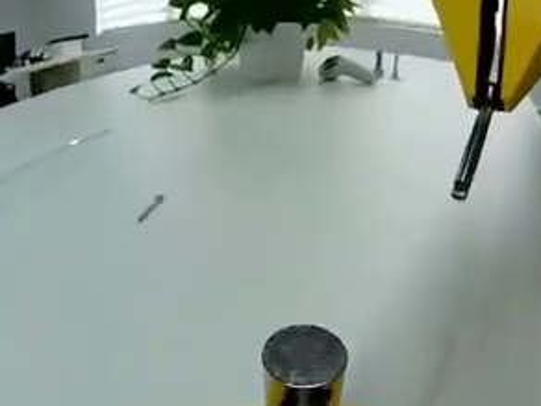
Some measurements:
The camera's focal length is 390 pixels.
Q1. Farther one, the upright metal pin located at (304,379) or pixel (504,369)?
A1. pixel (504,369)

Q2. Pixel (299,112): less than 40 inches from camera? Answer yes or no.
A2. yes

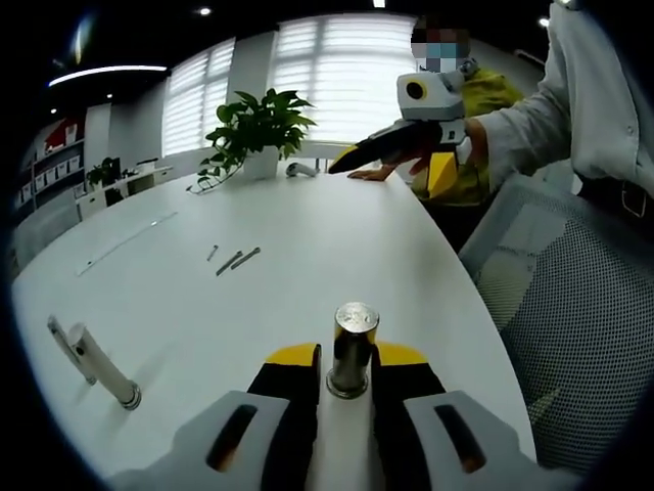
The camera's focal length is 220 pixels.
Q3. Farther one, pixel (185,213) or the shiny cylindrical metal pin located at (353,343)?
A3. pixel (185,213)

Q4. Pixel (232,113): less than 50 inches from camera? Answer yes or no.
A4. yes

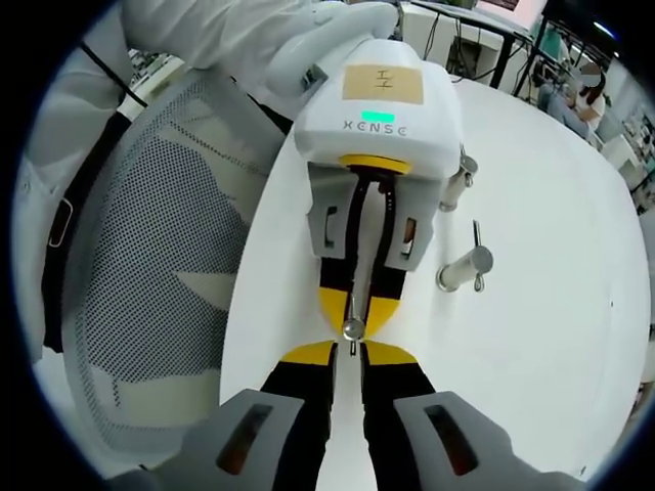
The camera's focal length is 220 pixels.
Q5. Farther one, the tan label located at (381,83) or pixel (195,109)?
A5. pixel (195,109)

Q6. The green light located at (381,115): less than 0.89 inches from camera? Answer yes or no.
A6. no

